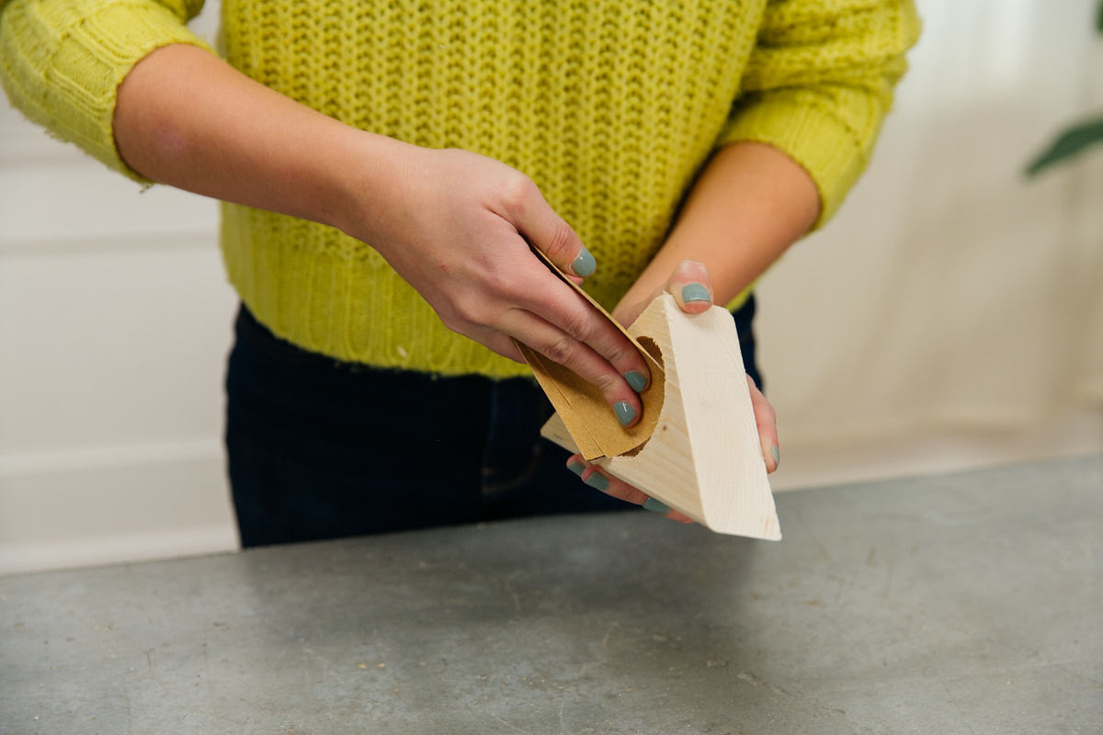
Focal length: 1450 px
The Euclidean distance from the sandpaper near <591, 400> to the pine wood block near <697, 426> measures 8.0 cm.
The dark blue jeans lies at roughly 89.2 cm from the camera.
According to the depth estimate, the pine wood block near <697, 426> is 67.9 cm from the camera.
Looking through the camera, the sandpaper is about 74.2 cm away.
